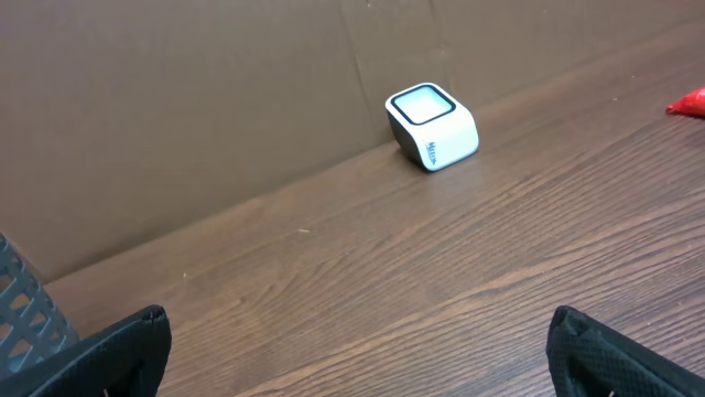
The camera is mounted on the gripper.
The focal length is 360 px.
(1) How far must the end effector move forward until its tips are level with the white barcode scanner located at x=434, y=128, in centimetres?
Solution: 40.3
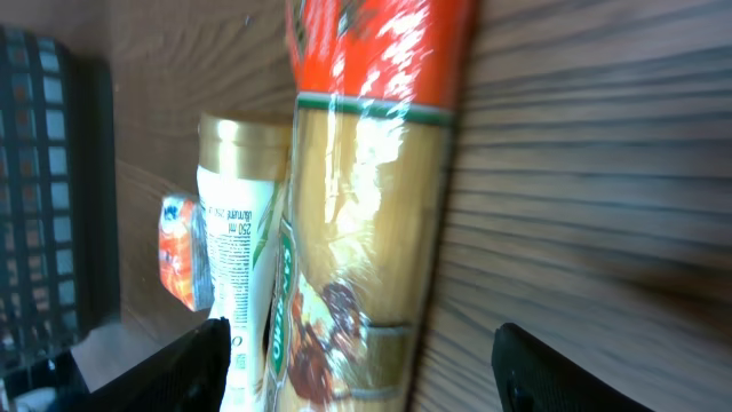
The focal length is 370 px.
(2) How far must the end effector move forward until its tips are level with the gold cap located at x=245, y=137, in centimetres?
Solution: 9.4
